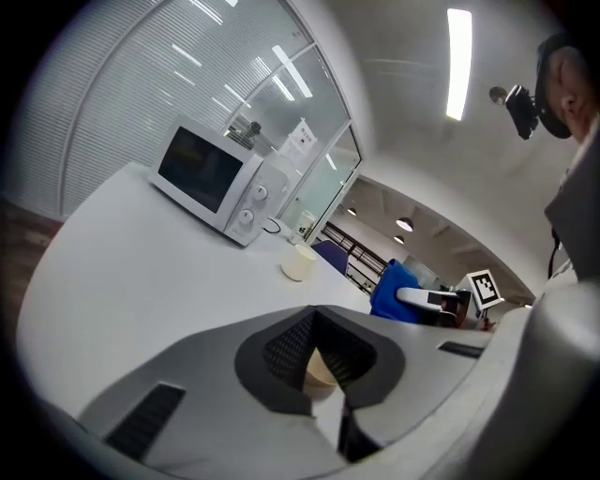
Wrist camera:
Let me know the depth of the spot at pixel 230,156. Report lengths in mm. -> 317 millimeters
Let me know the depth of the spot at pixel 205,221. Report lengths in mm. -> 353 millimeters
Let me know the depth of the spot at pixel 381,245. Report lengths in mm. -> 4323 millimeters
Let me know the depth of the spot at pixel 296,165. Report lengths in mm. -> 1519 millimeters
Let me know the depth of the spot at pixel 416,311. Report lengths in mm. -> 176 millimeters
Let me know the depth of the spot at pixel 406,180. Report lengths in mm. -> 2051 millimeters
